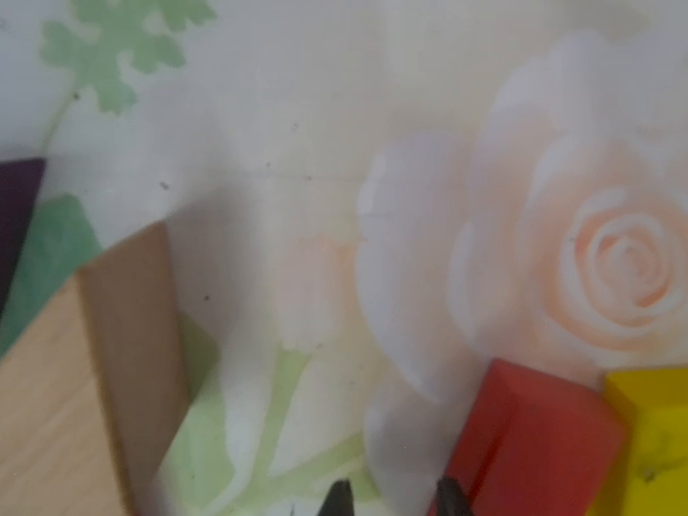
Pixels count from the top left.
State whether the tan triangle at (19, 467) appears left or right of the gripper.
left
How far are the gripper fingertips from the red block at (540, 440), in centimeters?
3
